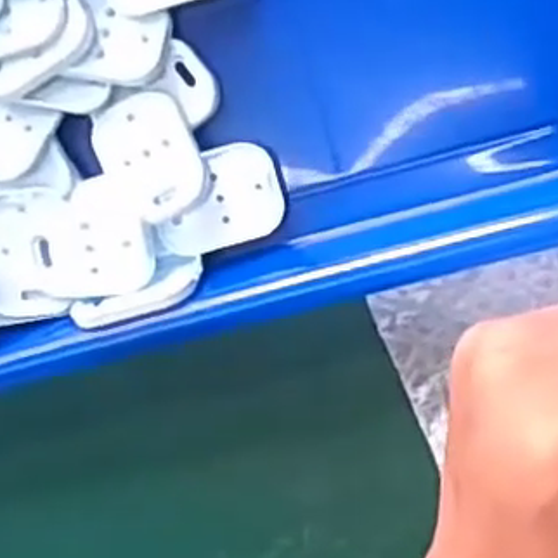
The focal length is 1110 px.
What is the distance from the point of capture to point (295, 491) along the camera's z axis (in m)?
0.370

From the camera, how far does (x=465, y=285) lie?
0.338 metres

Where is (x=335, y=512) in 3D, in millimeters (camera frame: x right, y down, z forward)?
(19, 77, 372)

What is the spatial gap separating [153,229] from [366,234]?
6.6cm

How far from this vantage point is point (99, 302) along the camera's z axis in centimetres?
35.2

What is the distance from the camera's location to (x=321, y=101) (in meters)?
0.346

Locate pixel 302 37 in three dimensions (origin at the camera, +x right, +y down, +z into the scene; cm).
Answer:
(0.7, -7.5, 34.2)

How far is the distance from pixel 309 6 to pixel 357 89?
0.030 m

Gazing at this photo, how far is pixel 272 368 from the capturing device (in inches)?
14.01

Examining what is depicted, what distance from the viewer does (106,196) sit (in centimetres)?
34.9

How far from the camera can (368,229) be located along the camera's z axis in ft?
1.147

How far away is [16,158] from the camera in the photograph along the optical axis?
356 millimetres

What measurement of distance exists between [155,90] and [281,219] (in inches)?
2.20

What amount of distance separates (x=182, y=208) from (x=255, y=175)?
0.081ft

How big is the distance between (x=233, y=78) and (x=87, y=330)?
90 mm

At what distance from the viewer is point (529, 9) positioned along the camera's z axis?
1.077ft

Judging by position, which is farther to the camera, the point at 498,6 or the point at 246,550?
the point at 246,550

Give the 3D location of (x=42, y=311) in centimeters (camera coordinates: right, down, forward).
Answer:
(-7.5, 1.0, 36.5)

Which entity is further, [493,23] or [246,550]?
[246,550]

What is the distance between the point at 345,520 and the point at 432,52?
15.6 cm
